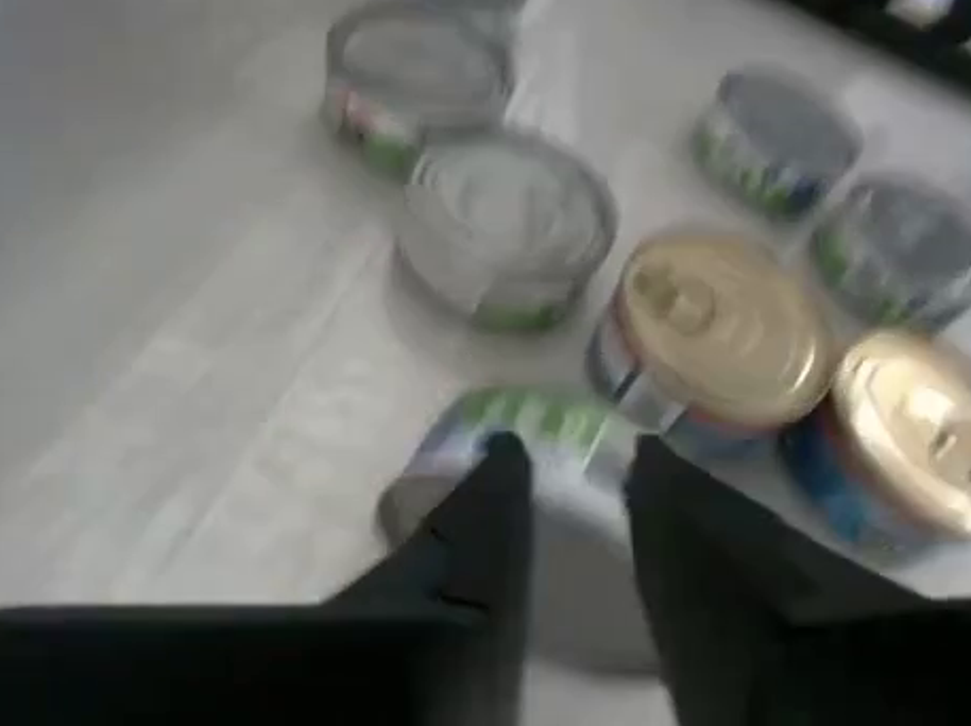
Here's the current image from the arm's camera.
(1) How should the jaws travel relative to themselves to get to the can @ column 508, row 221? Spell it out.
Solution: Zero inches to the left / zero inches up / seven inches forward
(2) how far ahead of the gripper tips is the gold lid @ column 942, row 438 along its axis
Spell it out.
Solution: Five inches
(3) Is the gold lid @ column 942, row 438 to the gripper's left or to its right?
Solution: Right
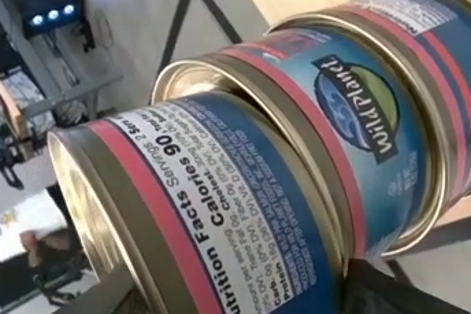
(4) How should the jaws travel relative to themselves to get to the can @ column 189, row 188? Spell it out.
Solution: Zero inches to the left / one inch up / one inch back
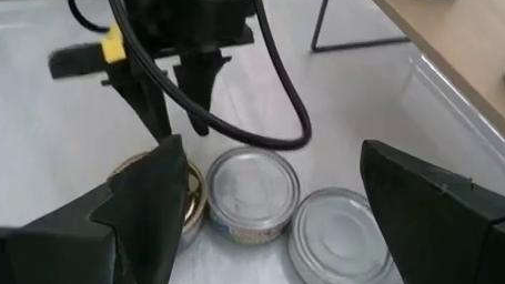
(5) How should the jaws travel relative to themselves to get to the small round silver-lidded tin @ column 253, row 181? Spell it out.
Solution: Zero inches to the left / five inches down / seven inches forward
